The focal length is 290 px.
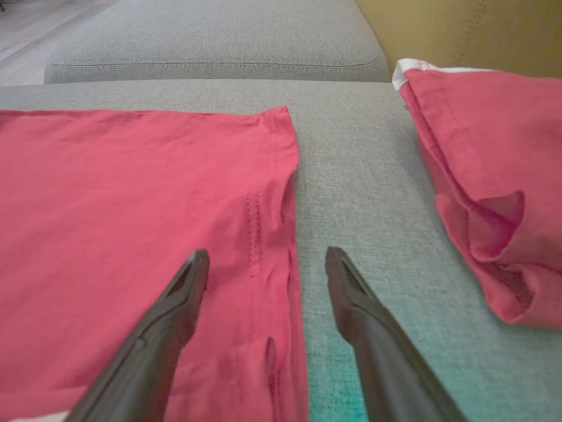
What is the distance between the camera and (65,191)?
14.1cm

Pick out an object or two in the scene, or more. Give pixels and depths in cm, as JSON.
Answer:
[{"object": "garment", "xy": [92, 206], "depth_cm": 13.5}]

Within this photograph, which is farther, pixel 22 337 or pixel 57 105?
pixel 57 105

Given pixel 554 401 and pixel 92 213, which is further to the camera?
pixel 92 213

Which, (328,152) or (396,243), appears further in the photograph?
(328,152)

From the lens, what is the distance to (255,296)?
110mm

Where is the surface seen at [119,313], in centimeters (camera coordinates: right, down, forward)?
(-5.9, 3.7, 9.9)

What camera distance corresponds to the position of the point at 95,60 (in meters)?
0.41

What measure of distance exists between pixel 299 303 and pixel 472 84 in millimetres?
159

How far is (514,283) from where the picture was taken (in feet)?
0.39

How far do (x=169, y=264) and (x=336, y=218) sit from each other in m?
0.08

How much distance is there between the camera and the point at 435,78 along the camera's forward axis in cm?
17.5

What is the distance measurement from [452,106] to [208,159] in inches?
5.24

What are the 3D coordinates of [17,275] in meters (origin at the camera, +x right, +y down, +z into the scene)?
(-0.108, 0.026, 0.108)

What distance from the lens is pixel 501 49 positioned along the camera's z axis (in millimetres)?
366

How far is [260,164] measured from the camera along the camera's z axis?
0.520 ft

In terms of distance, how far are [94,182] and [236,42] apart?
35.7 centimetres

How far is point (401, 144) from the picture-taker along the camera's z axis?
0.638 feet
